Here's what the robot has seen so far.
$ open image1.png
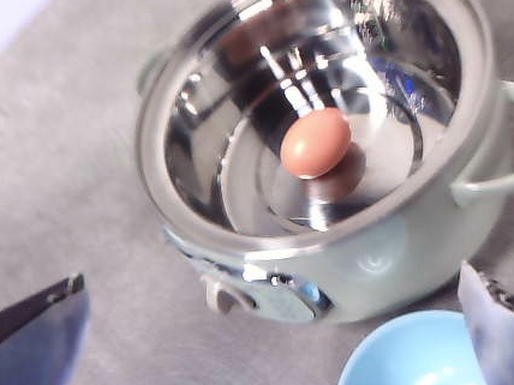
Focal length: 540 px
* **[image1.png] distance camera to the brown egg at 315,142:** 0.375 m.
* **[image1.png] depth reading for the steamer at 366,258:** 0.288 m.
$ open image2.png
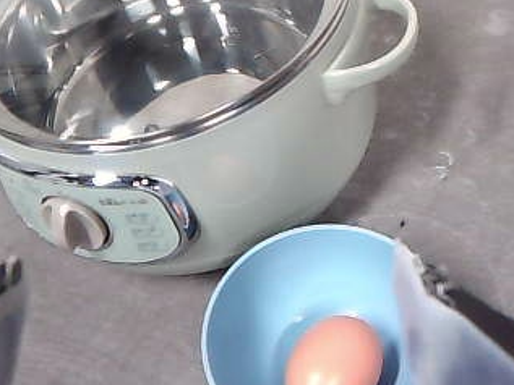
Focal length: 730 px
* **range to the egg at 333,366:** 0.364 m.
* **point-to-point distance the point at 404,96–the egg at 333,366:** 0.220 m.
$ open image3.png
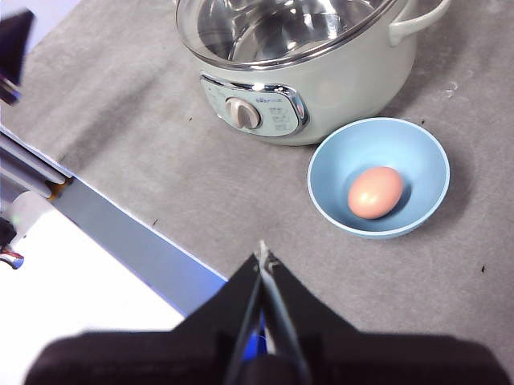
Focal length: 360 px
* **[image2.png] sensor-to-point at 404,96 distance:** 0.510 m.
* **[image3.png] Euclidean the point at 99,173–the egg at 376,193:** 0.377 m.
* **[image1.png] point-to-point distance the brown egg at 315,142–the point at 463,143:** 0.122 m.
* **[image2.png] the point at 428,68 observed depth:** 0.522 m.
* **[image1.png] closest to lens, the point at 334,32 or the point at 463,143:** The point at 463,143.
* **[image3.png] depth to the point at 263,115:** 0.355 m.
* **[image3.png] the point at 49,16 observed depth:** 0.759 m.
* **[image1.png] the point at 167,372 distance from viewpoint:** 0.432 m.
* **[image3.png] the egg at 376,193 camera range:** 0.332 m.
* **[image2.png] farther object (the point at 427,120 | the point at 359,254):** The point at 427,120.
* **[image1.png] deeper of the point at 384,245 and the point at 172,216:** The point at 172,216.
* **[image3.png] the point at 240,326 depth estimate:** 0.082 m.
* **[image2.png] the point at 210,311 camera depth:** 0.374 m.
